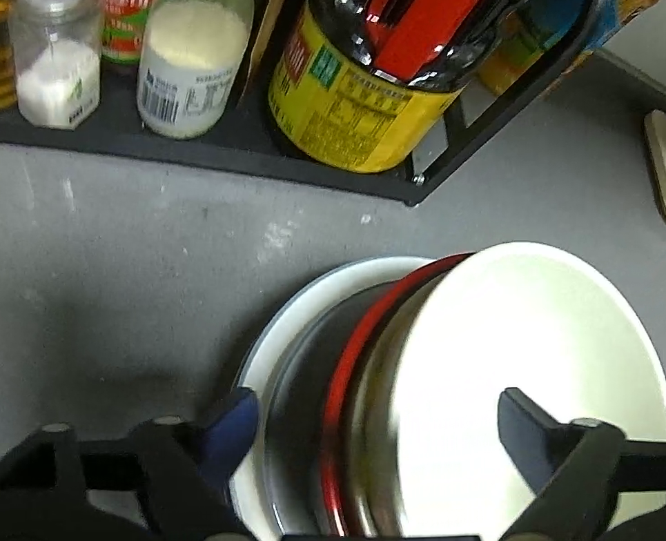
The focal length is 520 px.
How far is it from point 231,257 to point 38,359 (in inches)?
4.64

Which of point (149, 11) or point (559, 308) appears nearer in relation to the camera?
point (559, 308)

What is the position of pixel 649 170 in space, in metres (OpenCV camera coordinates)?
(0.352, -0.113, 0.493)

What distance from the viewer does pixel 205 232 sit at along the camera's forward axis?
0.278 metres

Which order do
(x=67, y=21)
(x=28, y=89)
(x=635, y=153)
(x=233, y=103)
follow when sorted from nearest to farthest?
(x=67, y=21) < (x=28, y=89) < (x=233, y=103) < (x=635, y=153)

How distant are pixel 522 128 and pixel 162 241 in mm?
319

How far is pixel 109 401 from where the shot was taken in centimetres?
22.8

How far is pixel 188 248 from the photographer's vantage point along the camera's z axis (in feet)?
0.889

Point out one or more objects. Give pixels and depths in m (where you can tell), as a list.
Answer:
- steel dish (378, 421): 0.142 m
- white plate (281, 325): 0.239 m
- white bowl (530, 387)
- big dark soy bottle (385, 42): 0.217 m
- red-rimmed dish (341, 384)
- black rack (219, 152): 0.276 m

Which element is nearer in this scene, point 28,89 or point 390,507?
point 390,507

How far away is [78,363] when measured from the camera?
8.99 inches

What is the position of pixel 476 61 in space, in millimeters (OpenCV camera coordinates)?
(71, -107, 239)

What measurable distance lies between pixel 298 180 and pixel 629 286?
0.309 m

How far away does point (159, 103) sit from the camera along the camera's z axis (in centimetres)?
25.3

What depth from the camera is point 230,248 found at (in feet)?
0.922

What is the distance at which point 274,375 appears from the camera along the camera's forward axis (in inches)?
8.81

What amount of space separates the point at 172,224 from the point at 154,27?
0.106 meters

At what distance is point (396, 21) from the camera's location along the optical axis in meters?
0.211
